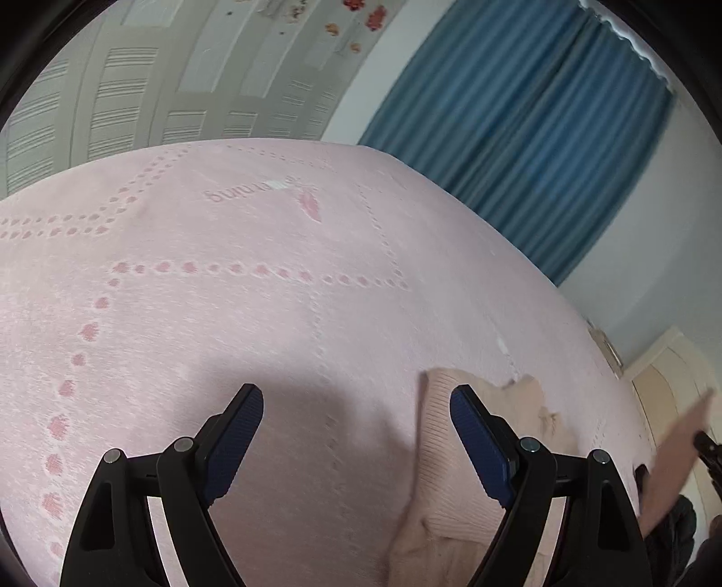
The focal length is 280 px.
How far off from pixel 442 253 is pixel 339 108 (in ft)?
6.543

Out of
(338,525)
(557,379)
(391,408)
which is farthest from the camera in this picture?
(557,379)

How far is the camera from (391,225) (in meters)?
0.516

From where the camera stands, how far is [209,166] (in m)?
0.356

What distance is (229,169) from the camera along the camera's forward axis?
1.247 feet

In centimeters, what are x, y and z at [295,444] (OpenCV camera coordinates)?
(-4.0, 8.6, 16.4)

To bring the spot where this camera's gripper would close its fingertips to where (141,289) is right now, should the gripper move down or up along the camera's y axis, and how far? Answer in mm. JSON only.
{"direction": "up", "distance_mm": 53}

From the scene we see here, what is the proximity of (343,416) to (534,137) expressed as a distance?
2.065m

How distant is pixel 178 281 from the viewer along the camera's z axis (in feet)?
0.658

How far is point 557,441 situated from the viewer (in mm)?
282

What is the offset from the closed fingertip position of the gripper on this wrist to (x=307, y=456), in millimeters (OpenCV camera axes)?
(-32, 59, 32)

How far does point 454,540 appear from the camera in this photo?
141 millimetres

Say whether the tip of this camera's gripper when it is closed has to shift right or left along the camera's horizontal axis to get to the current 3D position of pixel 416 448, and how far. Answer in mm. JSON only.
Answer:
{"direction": "right", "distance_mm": 48}

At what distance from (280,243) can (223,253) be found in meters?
0.073

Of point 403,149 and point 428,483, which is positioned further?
point 403,149

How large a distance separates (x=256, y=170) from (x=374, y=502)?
49.1cm

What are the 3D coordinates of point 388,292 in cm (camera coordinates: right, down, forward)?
(3.8, -2.5, 34.1)

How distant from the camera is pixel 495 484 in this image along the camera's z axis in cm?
6.4

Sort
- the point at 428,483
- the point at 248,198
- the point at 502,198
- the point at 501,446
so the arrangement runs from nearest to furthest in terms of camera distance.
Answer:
the point at 501,446, the point at 428,483, the point at 248,198, the point at 502,198

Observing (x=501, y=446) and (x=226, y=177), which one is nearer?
(x=501, y=446)

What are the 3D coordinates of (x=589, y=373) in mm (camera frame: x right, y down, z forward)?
(715, 187, 623)

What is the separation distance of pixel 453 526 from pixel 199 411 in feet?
0.628

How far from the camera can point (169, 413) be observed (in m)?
0.133

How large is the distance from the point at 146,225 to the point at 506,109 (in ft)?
6.934

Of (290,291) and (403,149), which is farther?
(403,149)

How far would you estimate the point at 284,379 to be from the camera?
19.5 cm

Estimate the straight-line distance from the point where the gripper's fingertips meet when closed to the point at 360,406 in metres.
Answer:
0.088
